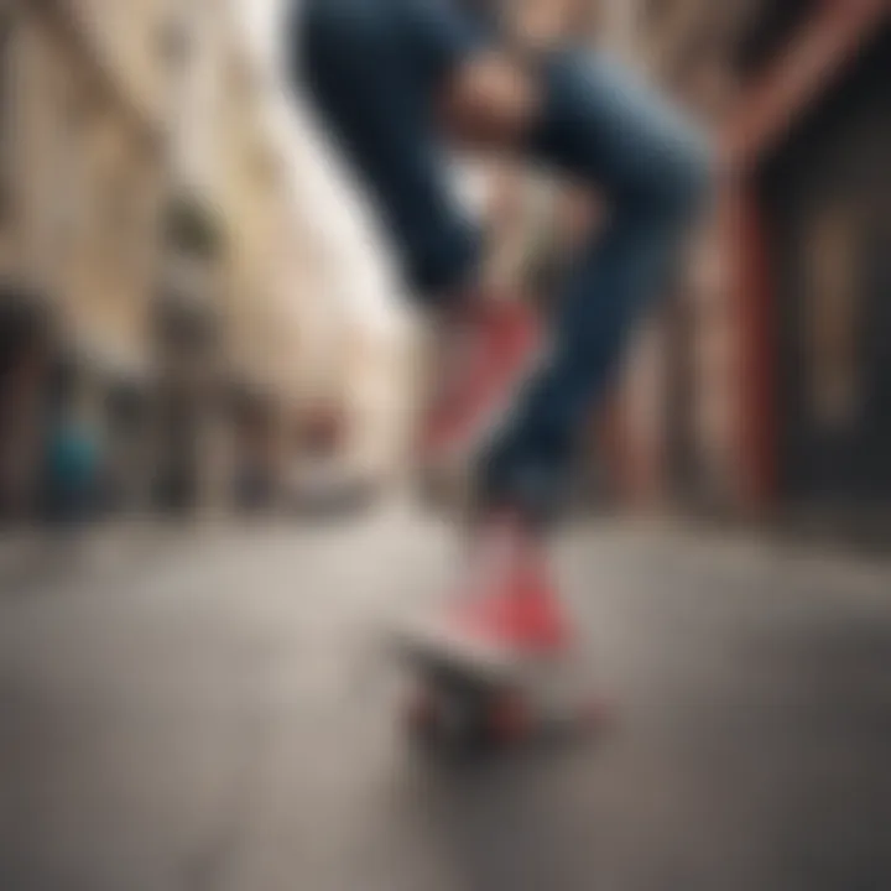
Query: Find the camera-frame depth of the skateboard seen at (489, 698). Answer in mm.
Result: 2335 mm
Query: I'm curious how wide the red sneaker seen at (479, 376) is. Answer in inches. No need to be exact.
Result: 5 in
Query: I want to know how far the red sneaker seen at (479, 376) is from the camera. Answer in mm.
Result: 2456 mm
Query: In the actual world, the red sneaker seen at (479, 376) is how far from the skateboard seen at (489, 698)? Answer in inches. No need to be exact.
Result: 19 in
